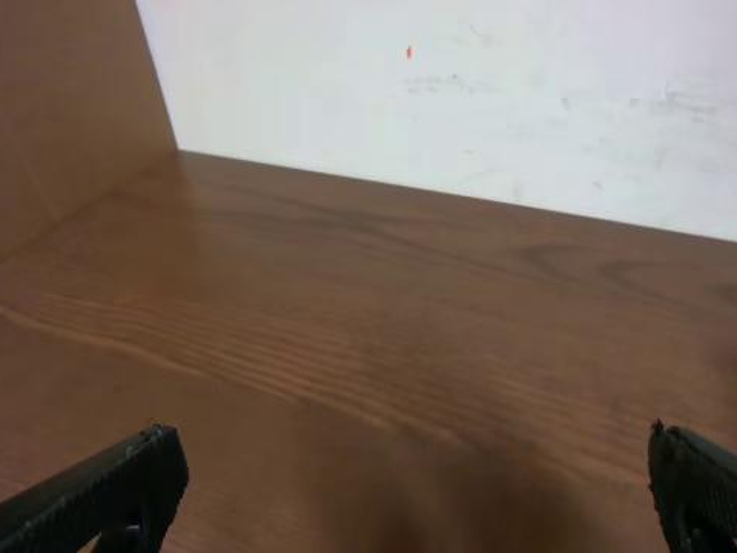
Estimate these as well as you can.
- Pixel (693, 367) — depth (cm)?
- 39.6 centimeters
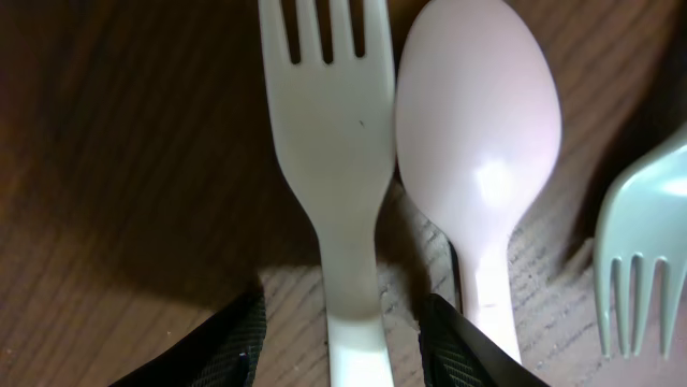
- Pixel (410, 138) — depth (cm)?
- 7.3 centimeters
